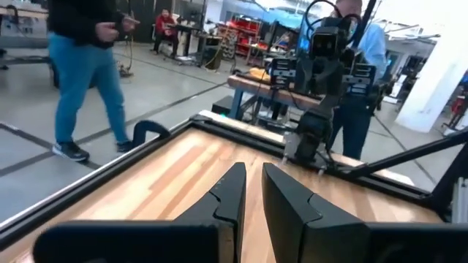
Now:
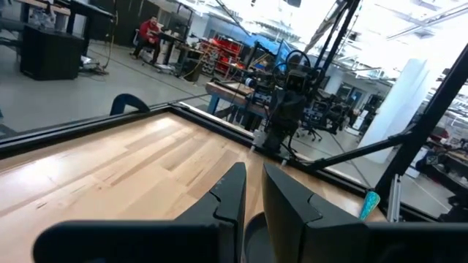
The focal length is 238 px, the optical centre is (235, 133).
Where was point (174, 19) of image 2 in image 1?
[188, 7]
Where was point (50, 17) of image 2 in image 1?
hidden
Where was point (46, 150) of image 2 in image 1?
[69, 213]
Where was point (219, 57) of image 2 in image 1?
[238, 39]
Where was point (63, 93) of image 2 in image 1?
[95, 101]
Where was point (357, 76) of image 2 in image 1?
[390, 38]
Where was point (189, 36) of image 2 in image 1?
[206, 22]
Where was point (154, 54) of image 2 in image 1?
[173, 47]
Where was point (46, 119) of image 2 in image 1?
[83, 130]
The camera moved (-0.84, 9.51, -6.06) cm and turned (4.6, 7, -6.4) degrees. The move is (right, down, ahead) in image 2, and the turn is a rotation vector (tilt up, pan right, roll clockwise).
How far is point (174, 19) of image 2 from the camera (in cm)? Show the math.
Same point in image 1: (188, 7)
Lens distortion: small
Without the rotation = (188, 7) rotated by (-4.6, -7, 6.4) degrees = (173, 21)
Shift in y = 21 - 19 = 2 px, too small to triangulate
Depth by eye ≈ 530.6 cm
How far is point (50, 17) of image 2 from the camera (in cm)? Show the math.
Same point in image 1: hidden, so can't triangulate
Depth by eye ≈ 328.4 cm
